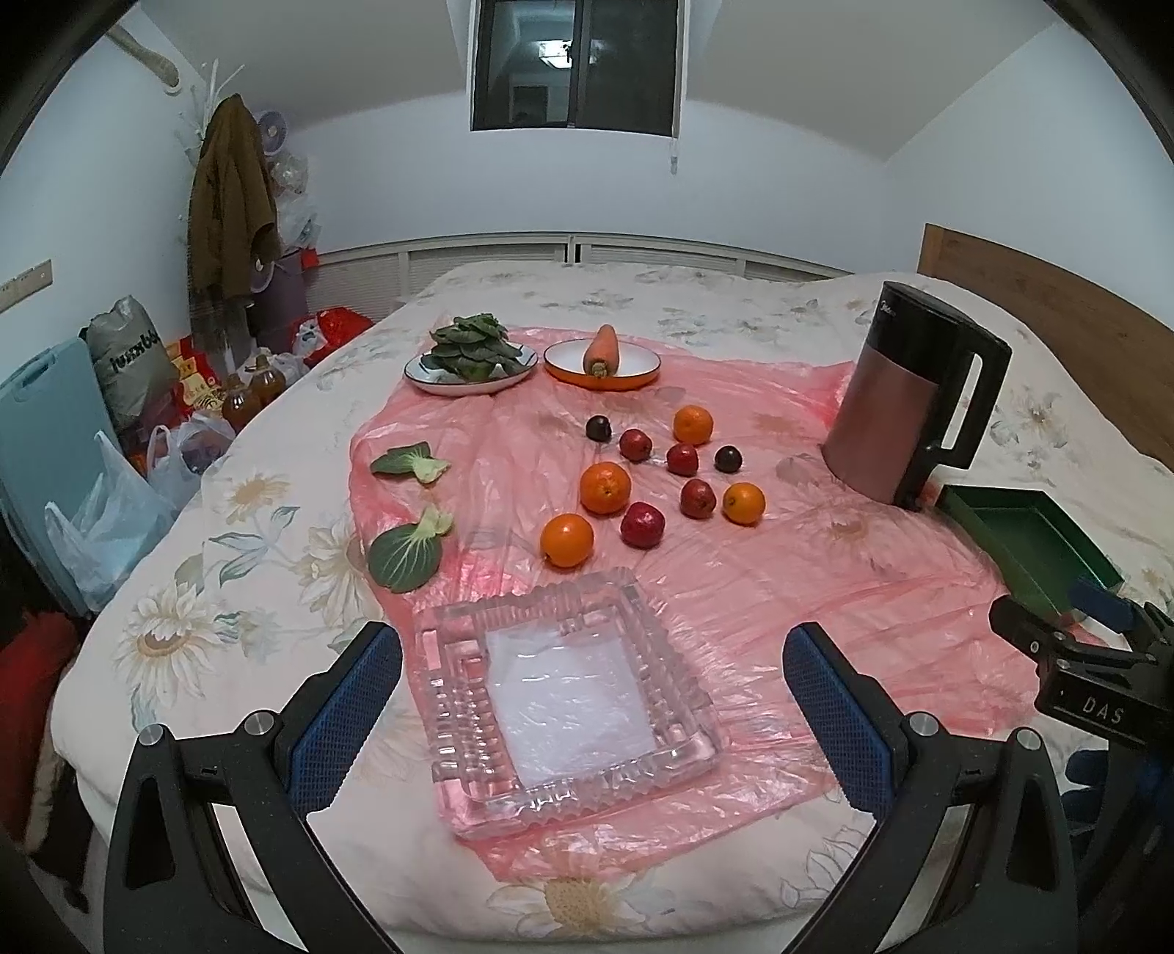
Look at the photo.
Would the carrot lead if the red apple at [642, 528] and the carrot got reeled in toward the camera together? no
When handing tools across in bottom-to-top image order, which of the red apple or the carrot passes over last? the carrot
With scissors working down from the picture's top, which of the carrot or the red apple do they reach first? the carrot
